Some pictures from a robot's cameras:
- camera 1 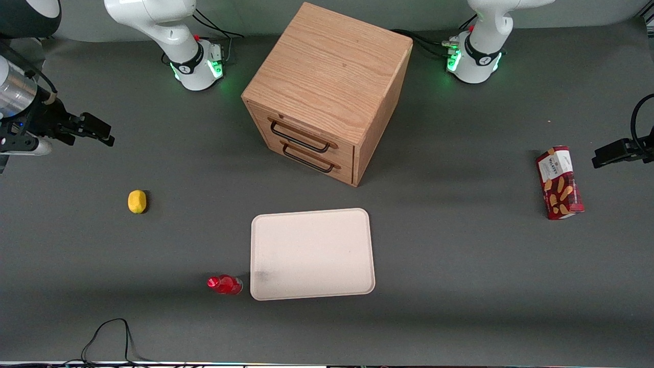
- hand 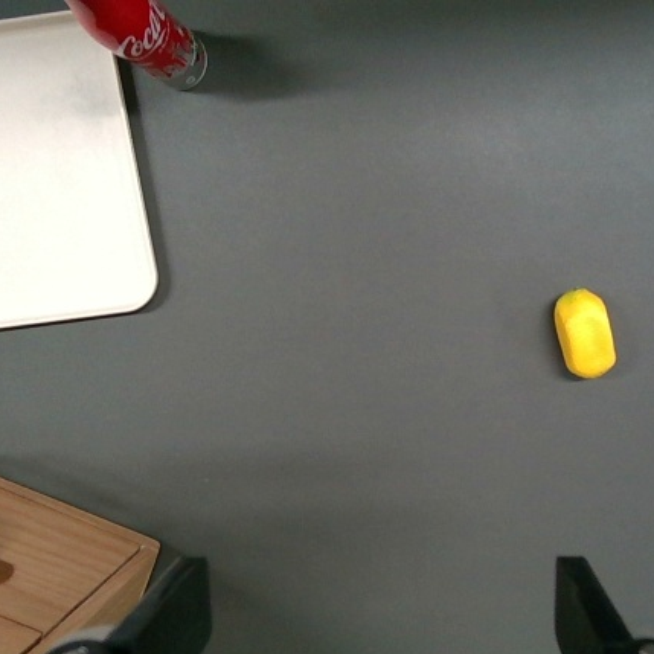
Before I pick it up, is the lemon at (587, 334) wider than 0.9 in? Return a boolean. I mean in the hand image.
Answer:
true
